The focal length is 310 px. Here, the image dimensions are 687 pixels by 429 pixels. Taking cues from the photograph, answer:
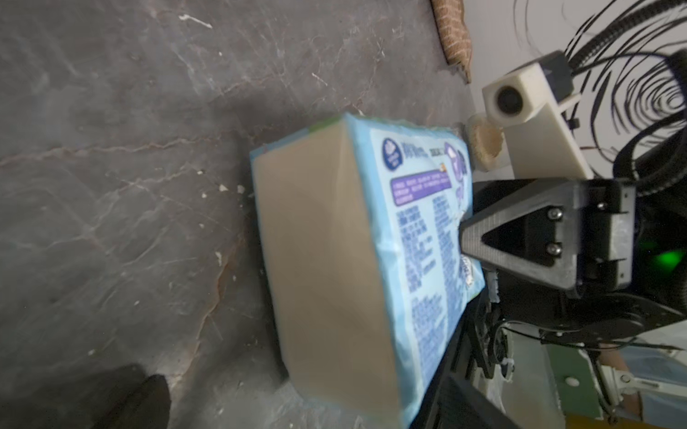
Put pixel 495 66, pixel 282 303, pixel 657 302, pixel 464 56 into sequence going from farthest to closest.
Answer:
pixel 495 66 → pixel 464 56 → pixel 657 302 → pixel 282 303

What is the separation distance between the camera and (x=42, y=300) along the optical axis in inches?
2.83

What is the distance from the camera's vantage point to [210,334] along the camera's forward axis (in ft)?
0.357

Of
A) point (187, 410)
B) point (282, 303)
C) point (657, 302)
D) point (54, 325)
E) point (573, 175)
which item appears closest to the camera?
point (54, 325)

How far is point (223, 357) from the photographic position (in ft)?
0.367

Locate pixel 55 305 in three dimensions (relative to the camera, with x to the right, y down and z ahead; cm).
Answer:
(-7.8, 2.3, 7.4)

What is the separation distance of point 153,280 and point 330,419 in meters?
0.110

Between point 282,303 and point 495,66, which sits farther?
point 495,66

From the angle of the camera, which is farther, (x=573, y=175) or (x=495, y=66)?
(x=495, y=66)

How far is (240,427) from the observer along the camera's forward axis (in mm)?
113

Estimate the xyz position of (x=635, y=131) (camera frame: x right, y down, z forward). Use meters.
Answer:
(0.449, -0.123, 0.538)

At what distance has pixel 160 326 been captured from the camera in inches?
3.75

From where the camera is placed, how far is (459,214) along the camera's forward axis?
0.181 metres

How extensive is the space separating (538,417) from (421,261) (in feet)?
1.881

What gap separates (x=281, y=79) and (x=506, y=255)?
0.167 meters

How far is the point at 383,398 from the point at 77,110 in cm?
12.8

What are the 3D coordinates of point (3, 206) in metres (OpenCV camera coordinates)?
(-0.087, -0.002, 0.068)

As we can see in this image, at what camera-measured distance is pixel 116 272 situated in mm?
87

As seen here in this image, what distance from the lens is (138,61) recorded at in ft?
0.335

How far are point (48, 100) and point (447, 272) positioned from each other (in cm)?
15.8

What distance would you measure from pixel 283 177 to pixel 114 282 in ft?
0.208

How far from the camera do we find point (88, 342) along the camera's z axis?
0.259 ft

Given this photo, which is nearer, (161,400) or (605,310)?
(161,400)
